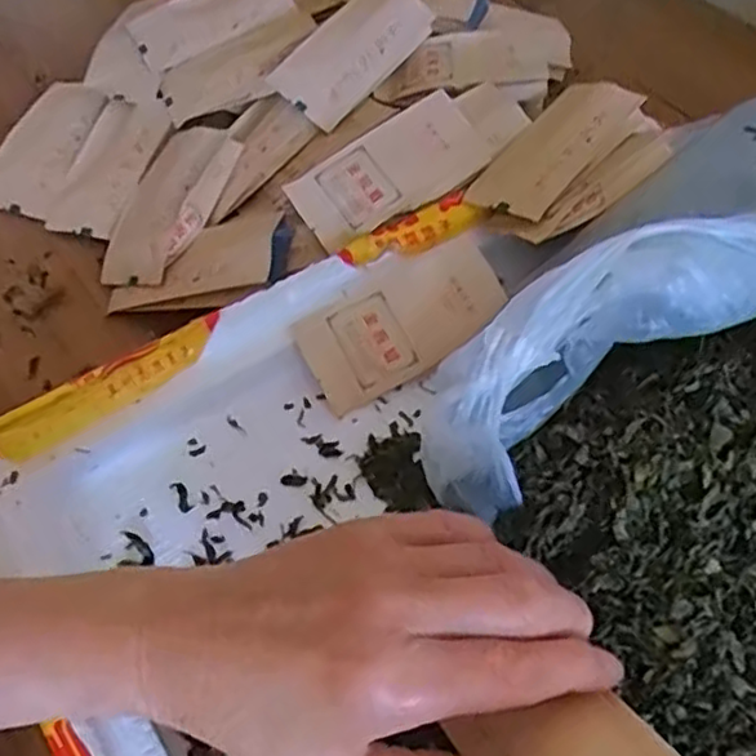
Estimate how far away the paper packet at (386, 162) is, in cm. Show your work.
Opposite edges: (307, 226), (472, 125)
Physical size ≈ 10.8 cm
Size in the image = √((472 - 307)² + (226 - 125)²) = 193 px
Focal length ≈ 780 px
Depth = focal length × physical size / size in the image = 780 × 10.8 / 193 = 43.6 cm
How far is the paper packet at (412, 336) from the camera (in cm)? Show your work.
Opposite edges: (313, 376), (488, 262)
Physical size ≈ 10.8 cm
Size in the image = √((488 - 313)² + (376 - 262)²) = 209 px
Depth = focal length × physical size / size in the image = 780 × 10.8 / 209 = 40.3 cm
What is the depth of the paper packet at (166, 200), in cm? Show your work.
Opposite edges: (222, 129), (112, 286)
Physical size ≈ 11.3 cm
Size in the image = √((222 - 112)² + (286 - 129)²) = 192 px
Depth = focal length × physical size / size in the image = 780 × 11.3 / 192 = 45.9 cm
